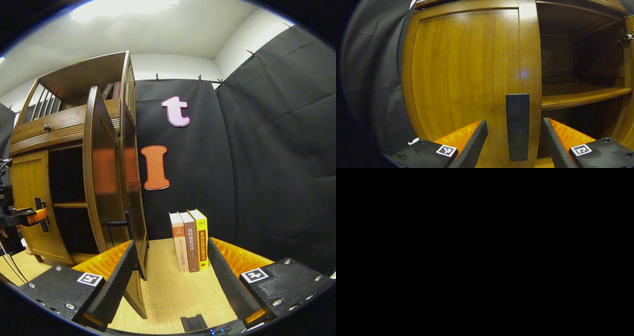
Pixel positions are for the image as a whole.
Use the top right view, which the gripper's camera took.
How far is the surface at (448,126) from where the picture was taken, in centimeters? 22 cm, roughly.
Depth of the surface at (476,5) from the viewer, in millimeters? Roughly 175 mm from the viewpoint.
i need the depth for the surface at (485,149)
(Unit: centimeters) 21 cm from the camera.
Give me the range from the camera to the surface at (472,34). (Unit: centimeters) The surface at (472,34) sits about 18 cm away.
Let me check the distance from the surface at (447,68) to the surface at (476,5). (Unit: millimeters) Approximately 143 mm.
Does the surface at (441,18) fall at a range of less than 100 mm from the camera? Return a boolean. false
